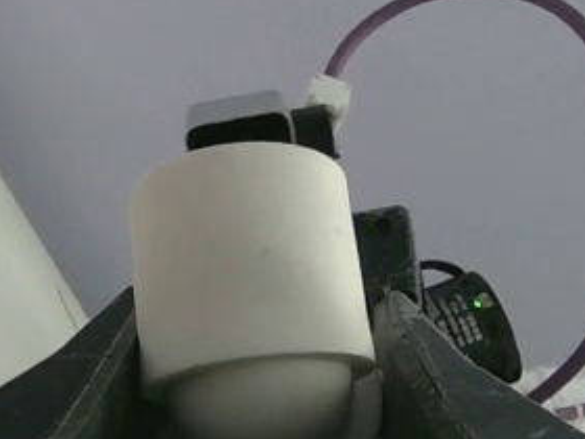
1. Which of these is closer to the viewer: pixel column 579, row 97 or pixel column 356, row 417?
pixel column 356, row 417
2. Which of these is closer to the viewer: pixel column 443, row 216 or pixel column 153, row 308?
pixel column 153, row 308
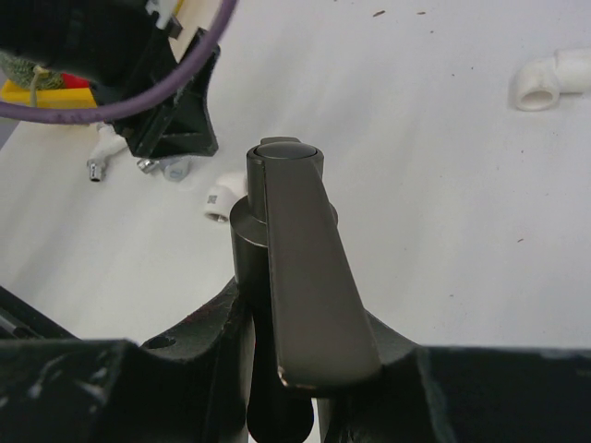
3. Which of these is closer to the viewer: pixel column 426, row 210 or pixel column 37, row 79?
pixel column 426, row 210
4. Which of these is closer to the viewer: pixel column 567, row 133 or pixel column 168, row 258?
pixel column 567, row 133
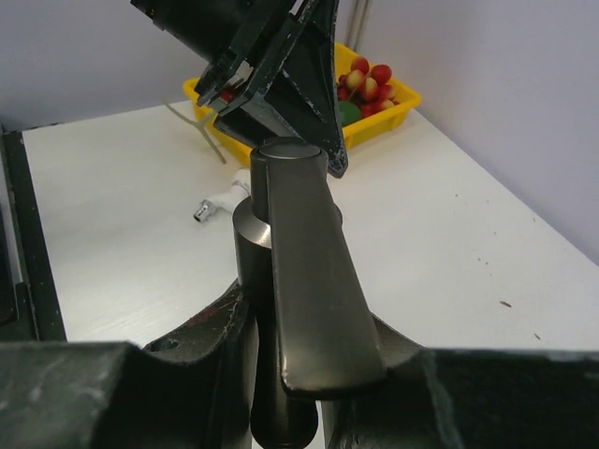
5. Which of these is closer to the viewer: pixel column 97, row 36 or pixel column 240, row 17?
pixel column 240, row 17
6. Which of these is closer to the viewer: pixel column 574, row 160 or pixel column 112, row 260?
pixel column 112, row 260
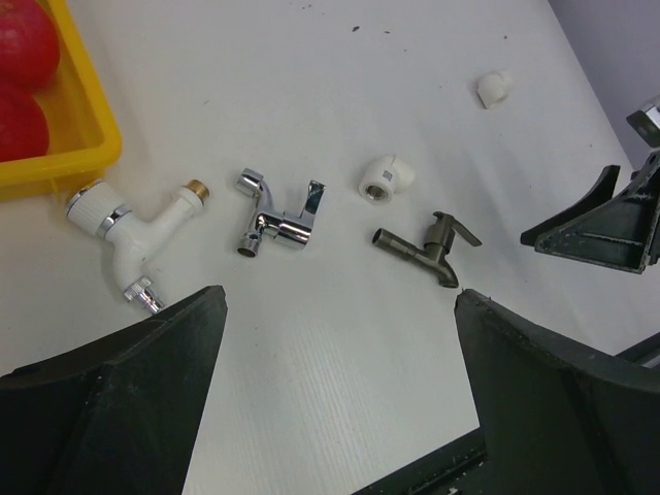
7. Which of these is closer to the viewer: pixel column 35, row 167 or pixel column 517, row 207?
pixel column 35, row 167
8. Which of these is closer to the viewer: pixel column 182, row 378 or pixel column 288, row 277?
pixel column 182, row 378
